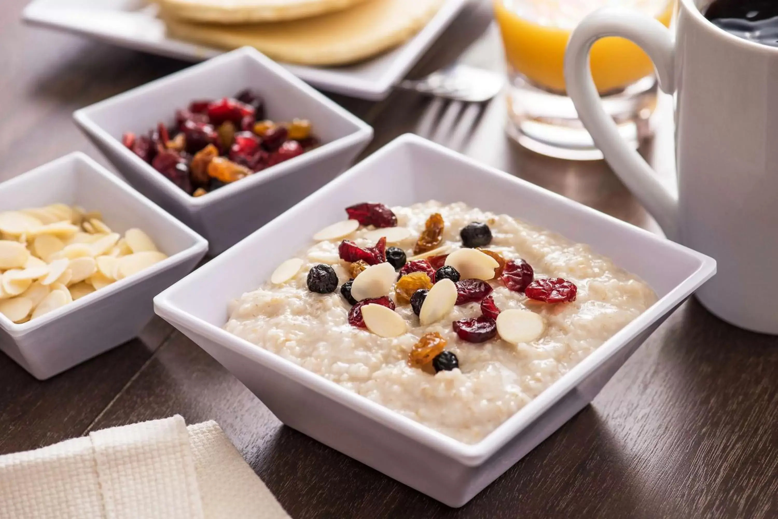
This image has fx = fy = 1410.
Quick one: depth of the white ceramic bowl rim at (403,422)?
A) 58.5 inches
B) 112.2 inches
C) 15.9 inches
D) 30.5 inches
Answer: C
depth check: the metal fork at (457,84) beyond the sliced almond at (472,264)?
A) No
B) Yes
Answer: B
i need the depth for the dried cranberry at (552,290)
A) 17.7 inches
B) 12.0 inches
Answer: A
How much distance separates the camera from the spot at (29,254)?
A) 20.1 inches
B) 29.9 inches
C) 13.4 inches
D) 44.7 inches
Answer: A
Measure how far the white ceramic bowl rim at (403,422) and the metal fork at (457,84) are from each other.
A) 10.9 inches
B) 16.9 inches
Answer: A
